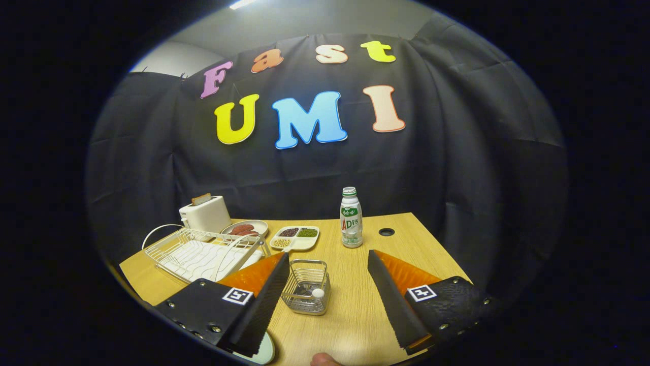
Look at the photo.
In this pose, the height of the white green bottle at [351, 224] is 0.193 metres.
